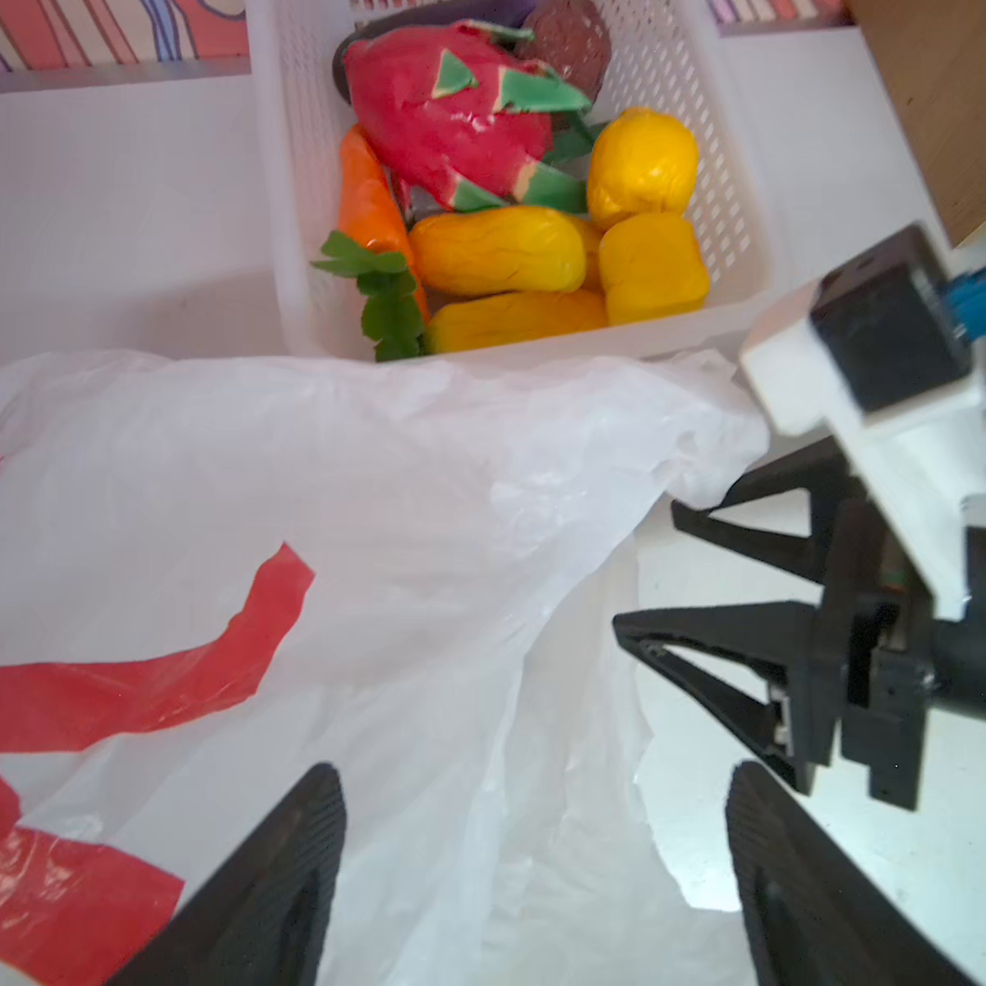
[request] After releasing the dragon fruit at column 442, row 126, which way in the camera image should the wrist move to get to the lemons, right or left?
[reply] right
[request] Suppose the lemons and the dragon fruit at column 442, row 126 swapped spots. In the image, which side of the lemons would the dragon fruit at column 442, row 126 then be on: right or left?
[reply] right
